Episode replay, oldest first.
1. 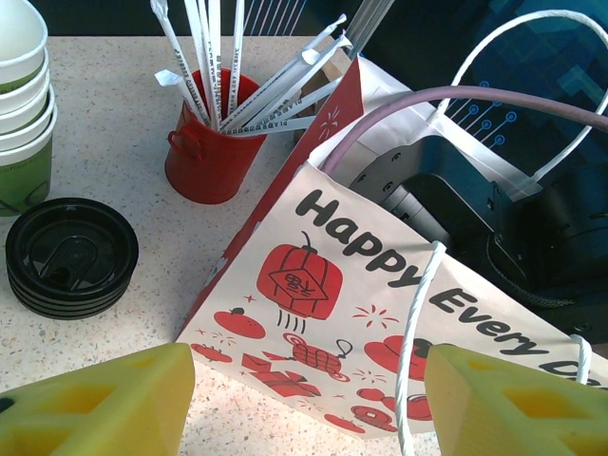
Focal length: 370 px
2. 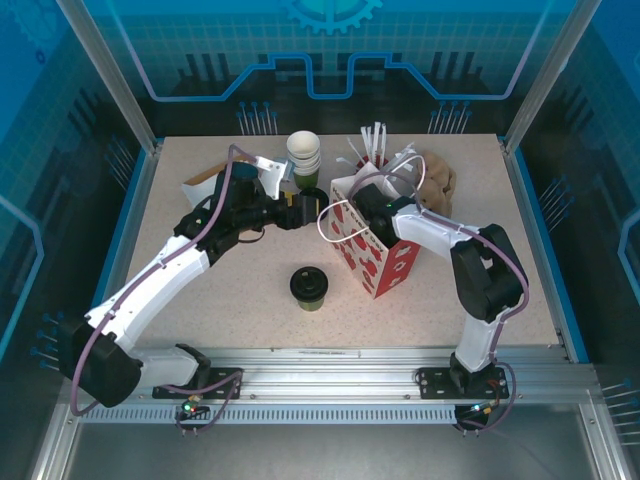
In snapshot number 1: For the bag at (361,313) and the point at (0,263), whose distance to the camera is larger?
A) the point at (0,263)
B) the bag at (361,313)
A) the point at (0,263)
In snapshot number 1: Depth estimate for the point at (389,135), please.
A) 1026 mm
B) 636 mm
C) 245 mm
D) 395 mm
C) 245 mm
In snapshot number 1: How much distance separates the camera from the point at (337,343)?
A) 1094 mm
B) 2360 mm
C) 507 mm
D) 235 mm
D) 235 mm
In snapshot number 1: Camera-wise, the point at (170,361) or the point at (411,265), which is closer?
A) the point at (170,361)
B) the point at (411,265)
A) the point at (170,361)
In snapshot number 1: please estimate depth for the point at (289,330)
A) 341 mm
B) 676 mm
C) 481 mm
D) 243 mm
D) 243 mm
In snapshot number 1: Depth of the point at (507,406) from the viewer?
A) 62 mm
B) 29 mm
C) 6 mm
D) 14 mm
A) 62 mm
